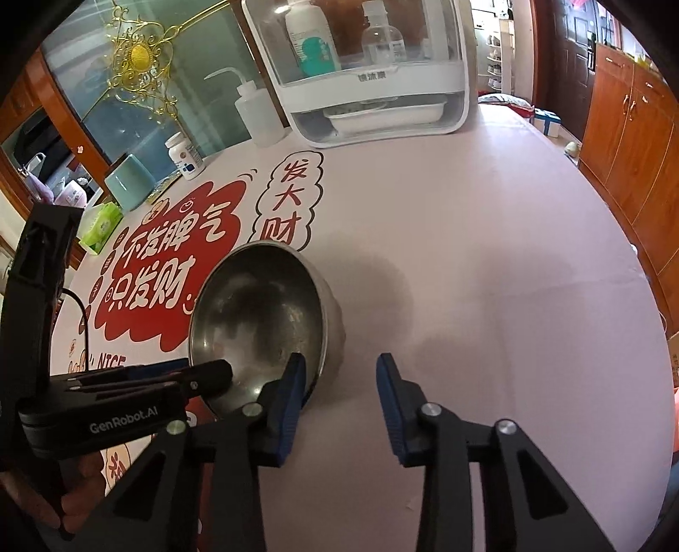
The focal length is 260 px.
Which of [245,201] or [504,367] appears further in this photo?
[245,201]

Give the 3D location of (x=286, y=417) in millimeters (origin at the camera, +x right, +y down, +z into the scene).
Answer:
(-18, 42, 79)

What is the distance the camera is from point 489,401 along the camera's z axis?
138mm

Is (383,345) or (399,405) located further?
(383,345)

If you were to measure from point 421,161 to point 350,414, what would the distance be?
27.8cm

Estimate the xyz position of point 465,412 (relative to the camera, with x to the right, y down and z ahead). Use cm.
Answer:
(8.0, 7.6, 14.0)

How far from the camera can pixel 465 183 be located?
23.8cm

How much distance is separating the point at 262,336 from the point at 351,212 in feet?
0.503

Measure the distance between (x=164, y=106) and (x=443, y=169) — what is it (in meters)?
0.606

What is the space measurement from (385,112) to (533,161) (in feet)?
0.676

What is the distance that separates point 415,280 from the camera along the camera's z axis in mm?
196

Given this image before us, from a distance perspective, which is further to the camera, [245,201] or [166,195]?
[166,195]

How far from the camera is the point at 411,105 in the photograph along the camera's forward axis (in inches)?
10.30

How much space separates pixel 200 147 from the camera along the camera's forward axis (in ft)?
1.582

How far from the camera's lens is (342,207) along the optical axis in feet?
0.850

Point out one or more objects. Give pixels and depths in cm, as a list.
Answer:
- white dish cabinet (365, 85): 23.0 cm
- printed tablecloth (467, 255): 19.6 cm

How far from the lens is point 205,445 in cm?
6.3

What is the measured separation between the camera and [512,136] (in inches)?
10.68
